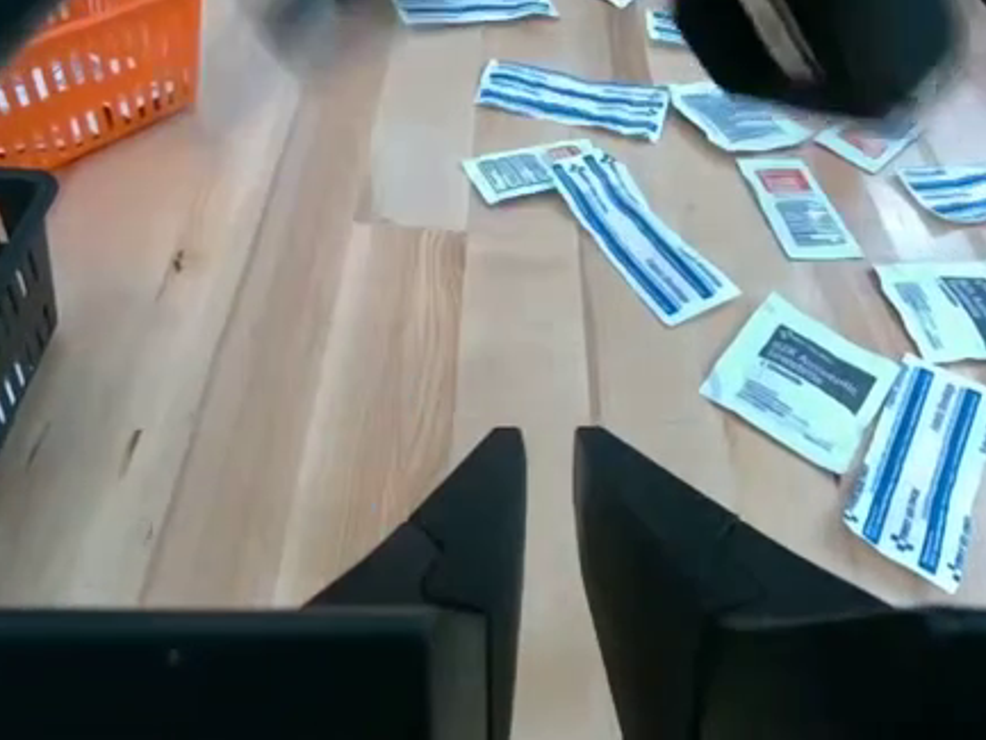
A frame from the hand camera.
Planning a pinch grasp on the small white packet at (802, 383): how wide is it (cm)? Around 5.1 centimetres across.
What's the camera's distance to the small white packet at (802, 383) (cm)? Maybe 25.4 centimetres.
